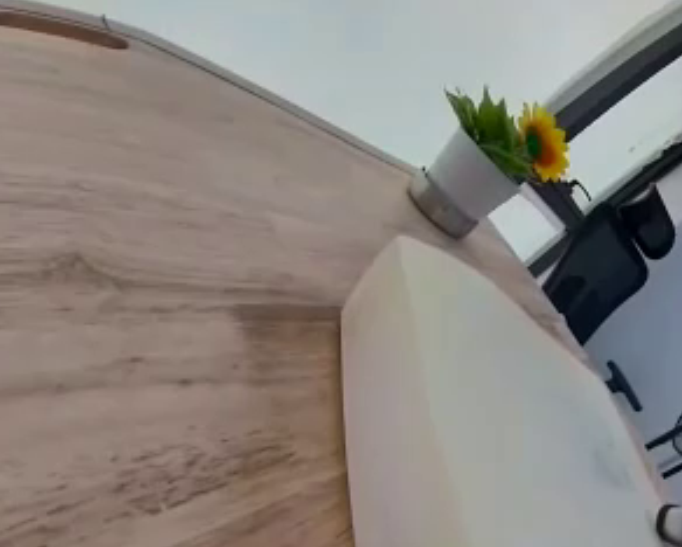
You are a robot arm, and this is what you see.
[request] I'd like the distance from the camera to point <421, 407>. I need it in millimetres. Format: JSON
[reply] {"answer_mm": 95}
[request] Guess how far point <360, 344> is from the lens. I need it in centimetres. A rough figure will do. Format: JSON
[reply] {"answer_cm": 16}
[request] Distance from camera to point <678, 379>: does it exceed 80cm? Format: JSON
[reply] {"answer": true}
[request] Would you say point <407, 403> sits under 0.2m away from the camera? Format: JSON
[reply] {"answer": true}
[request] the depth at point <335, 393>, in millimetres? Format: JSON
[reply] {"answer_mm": 158}
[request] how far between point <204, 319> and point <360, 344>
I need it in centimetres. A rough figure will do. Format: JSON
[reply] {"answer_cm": 7}
